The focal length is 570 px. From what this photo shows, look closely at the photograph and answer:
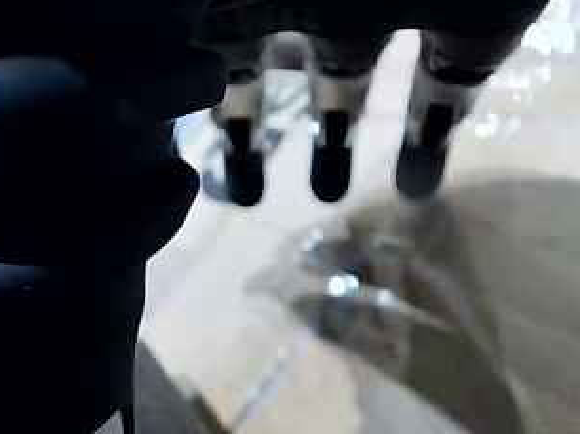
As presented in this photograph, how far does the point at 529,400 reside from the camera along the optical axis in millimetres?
141

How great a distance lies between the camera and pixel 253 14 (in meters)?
0.09

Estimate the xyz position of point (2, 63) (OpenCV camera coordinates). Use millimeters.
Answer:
(-23, -12, 46)

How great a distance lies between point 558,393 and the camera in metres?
0.14

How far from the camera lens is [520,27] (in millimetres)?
99

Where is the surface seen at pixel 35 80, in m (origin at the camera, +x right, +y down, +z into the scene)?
(-0.021, -0.011, 0.047)

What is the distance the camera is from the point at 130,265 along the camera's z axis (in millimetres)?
61

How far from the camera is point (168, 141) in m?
0.06

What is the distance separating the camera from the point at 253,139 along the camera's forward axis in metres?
0.16

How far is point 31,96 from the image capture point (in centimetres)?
4.7

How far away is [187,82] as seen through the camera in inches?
2.42
